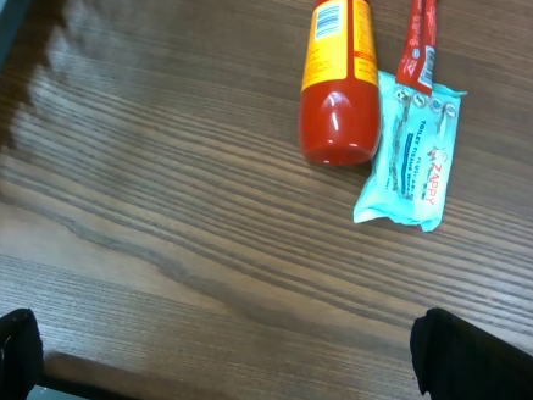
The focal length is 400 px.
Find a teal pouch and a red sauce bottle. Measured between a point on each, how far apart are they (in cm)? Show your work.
Teal pouch: at (404, 192), depth ≈ 30.8 cm
Red sauce bottle: at (342, 100), depth ≈ 28.2 cm
Gap in the image plane ≈ 8.6 cm
Depth gap = 30.8 − 28.2 = 2.6 cm
Total distance = √(gap in the image plane² + depth gap²) = √(8.6² + 2.6²) = 9.0 cm
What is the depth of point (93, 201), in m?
0.330
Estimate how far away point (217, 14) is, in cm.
34.4
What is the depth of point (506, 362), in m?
0.069
